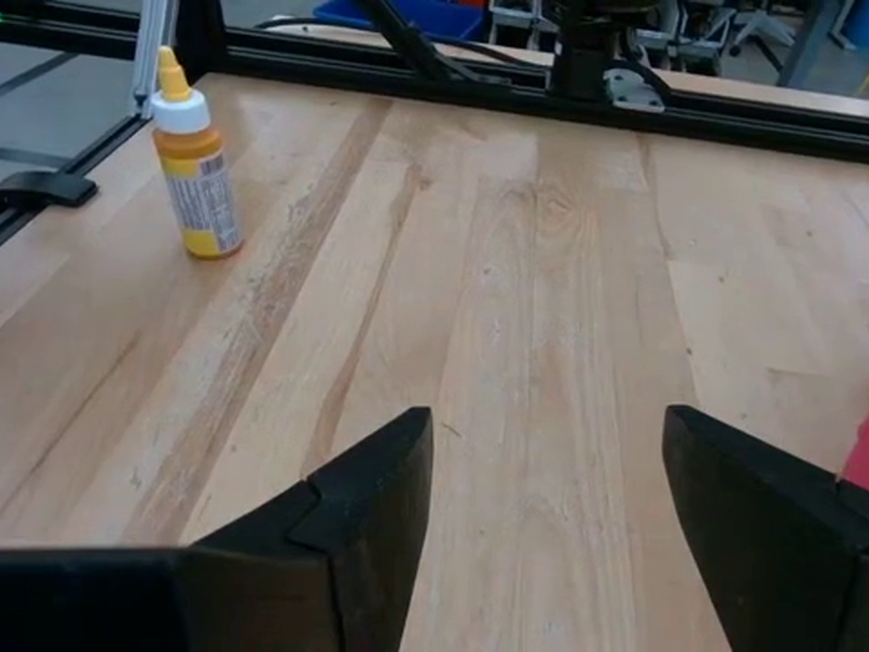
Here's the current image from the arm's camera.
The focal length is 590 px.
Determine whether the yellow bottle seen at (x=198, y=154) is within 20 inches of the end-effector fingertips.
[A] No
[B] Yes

B

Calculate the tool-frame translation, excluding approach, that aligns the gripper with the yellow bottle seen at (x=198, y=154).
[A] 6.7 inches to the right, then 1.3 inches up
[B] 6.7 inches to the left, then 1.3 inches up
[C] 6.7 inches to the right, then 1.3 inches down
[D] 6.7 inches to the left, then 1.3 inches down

B

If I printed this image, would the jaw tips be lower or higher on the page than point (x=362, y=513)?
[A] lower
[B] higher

B

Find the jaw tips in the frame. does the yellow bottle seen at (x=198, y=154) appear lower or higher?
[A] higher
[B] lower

A

